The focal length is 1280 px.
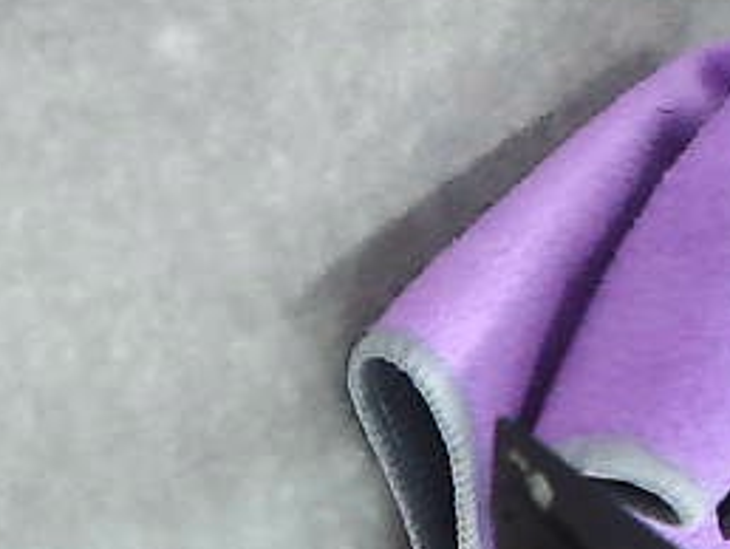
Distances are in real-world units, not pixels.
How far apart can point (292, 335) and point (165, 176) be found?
4.2 cm

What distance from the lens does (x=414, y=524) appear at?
0.262 metres

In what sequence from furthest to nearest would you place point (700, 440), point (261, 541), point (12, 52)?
1. point (261, 541)
2. point (700, 440)
3. point (12, 52)

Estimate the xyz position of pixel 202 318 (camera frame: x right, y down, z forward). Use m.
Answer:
(-0.029, 0.008, 0.229)

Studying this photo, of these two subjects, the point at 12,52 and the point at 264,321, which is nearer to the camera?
the point at 12,52

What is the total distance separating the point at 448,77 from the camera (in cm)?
25.8

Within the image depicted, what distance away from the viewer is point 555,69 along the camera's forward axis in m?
0.278

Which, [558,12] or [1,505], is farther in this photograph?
[558,12]

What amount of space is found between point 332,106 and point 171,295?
0.048 metres

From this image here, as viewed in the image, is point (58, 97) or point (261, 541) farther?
point (261, 541)

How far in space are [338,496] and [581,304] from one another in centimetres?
6.2

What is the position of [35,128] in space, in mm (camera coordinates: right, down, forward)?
(-53, -23, 203)

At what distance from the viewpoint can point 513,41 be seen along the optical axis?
269 millimetres

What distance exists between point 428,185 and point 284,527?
0.072 metres

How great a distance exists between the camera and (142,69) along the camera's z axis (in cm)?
21.4

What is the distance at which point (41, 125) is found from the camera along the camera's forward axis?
20.3 centimetres

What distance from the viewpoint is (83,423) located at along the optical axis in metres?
0.217

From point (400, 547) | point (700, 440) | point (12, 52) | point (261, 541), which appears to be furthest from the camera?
point (400, 547)

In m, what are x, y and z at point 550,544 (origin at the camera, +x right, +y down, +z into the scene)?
(0.014, 0.021, 0.107)

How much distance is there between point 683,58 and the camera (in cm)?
30.0

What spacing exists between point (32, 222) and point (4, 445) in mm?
37

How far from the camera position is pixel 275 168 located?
0.770ft
